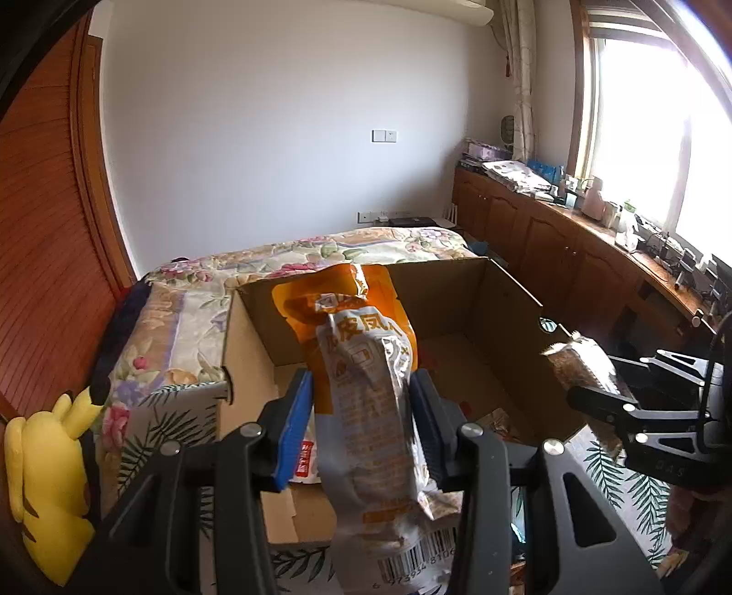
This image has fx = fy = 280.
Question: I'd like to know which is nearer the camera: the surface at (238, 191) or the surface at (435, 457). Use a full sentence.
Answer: In this photo, of the surface at (238, 191) and the surface at (435, 457), the one closer to the camera is the surface at (435, 457).

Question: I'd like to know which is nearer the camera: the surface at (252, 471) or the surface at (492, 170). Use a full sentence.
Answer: In this photo, of the surface at (252, 471) and the surface at (492, 170), the one closer to the camera is the surface at (252, 471).

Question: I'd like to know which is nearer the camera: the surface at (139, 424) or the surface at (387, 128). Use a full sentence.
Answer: In this photo, of the surface at (139, 424) and the surface at (387, 128), the one closer to the camera is the surface at (139, 424).

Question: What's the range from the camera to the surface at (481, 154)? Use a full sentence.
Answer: Measured from the camera, the surface at (481, 154) is 164 centimeters away.

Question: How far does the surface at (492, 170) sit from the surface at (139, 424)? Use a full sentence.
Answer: The vector from the surface at (139, 424) to the surface at (492, 170) has a length of 194 centimeters.

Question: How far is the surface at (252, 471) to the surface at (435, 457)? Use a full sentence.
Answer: The distance from the surface at (252, 471) to the surface at (435, 457) is 5 centimeters.

